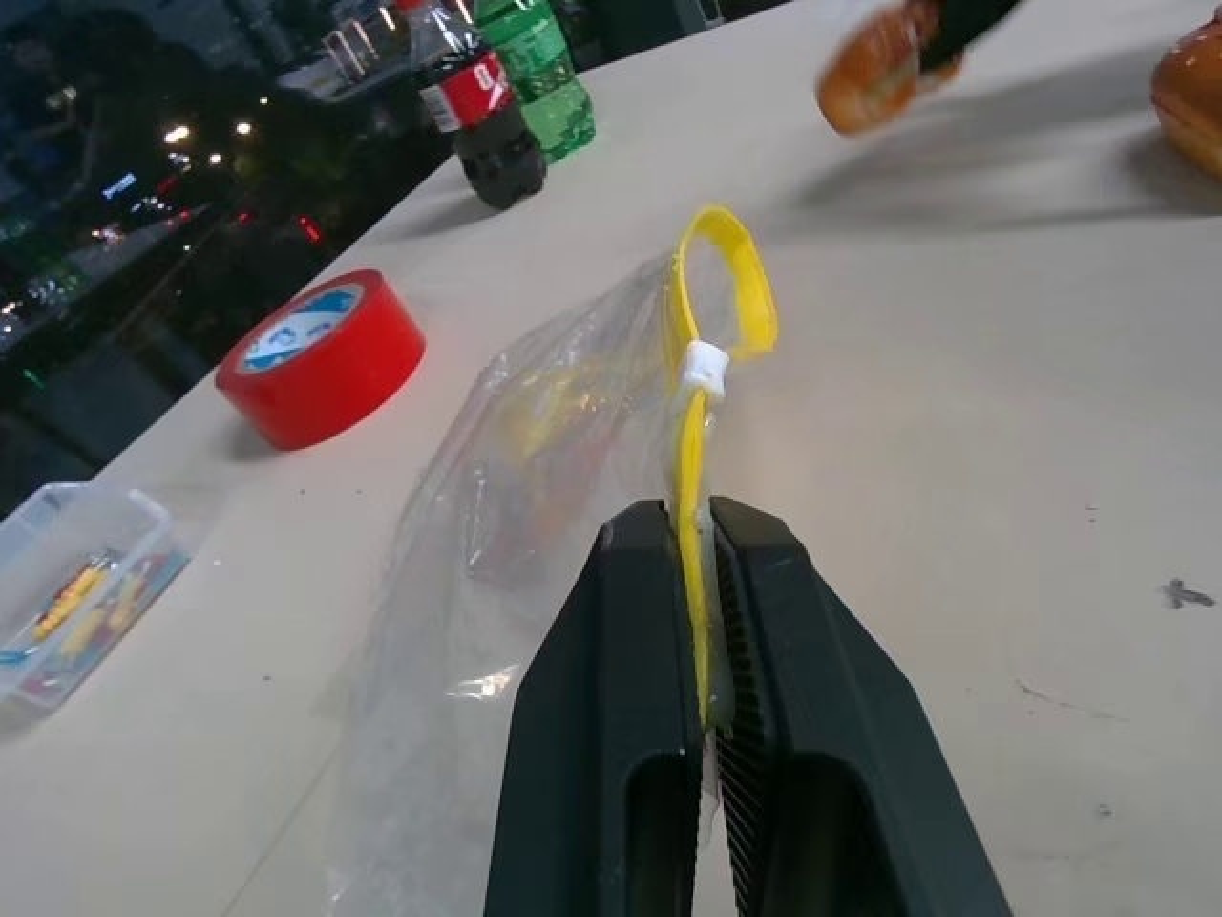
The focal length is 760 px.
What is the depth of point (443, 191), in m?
0.665
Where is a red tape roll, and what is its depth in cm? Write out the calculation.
Location: (319, 363)
Endpoints: (249, 417), (400, 304)
Size in pixels = sqrt((400 - 249)^2 + (417 - 304)^2) = 189 px
Actual size: about 9.9 cm
Distance from the camera = focal length * actual size / size in pixels = 760 * 9.9 / 189 = 39.8 cm
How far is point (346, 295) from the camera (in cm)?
42.2
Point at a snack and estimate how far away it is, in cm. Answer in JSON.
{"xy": [1186, 90], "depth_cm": 24.0}
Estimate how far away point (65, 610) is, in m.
0.346
